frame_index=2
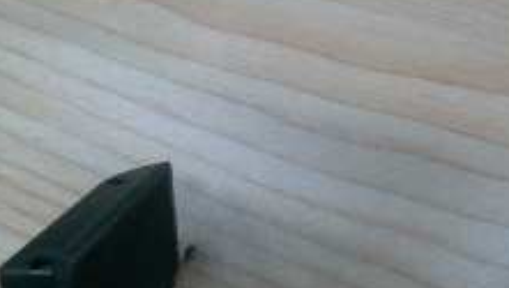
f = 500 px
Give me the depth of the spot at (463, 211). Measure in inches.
4 in
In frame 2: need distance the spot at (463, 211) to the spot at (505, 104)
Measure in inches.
1 in
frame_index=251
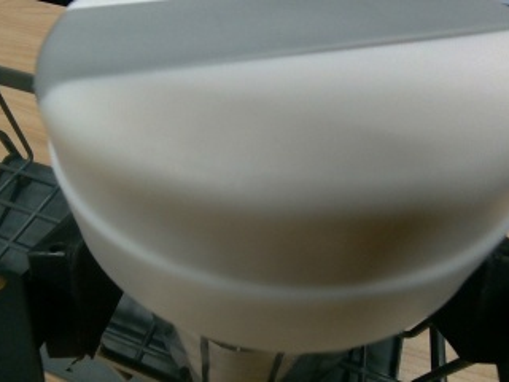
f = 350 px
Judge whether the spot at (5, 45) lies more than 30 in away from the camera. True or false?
false
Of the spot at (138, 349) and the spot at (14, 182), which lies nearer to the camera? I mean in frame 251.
the spot at (138, 349)
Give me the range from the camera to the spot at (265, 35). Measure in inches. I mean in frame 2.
5 in
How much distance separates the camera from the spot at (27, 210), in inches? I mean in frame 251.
7 in
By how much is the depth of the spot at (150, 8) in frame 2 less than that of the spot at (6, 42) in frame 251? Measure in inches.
9 in
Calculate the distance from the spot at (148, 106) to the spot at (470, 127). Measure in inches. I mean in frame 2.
3 in
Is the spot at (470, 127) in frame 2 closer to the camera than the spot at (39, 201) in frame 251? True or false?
true
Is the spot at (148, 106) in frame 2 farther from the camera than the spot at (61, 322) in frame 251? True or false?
true
